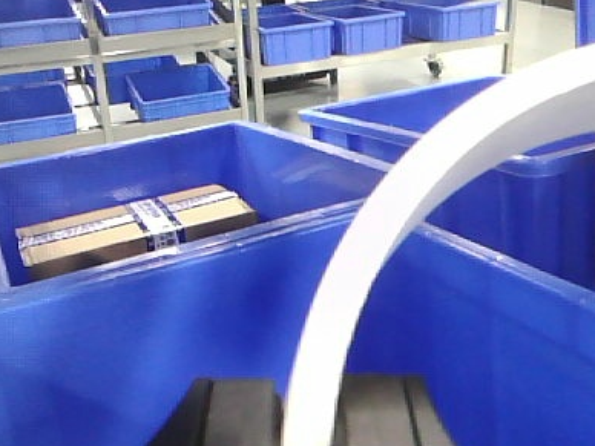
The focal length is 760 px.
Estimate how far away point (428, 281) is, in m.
0.48
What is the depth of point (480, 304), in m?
0.43
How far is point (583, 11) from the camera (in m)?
1.09
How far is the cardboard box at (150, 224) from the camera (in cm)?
80.0
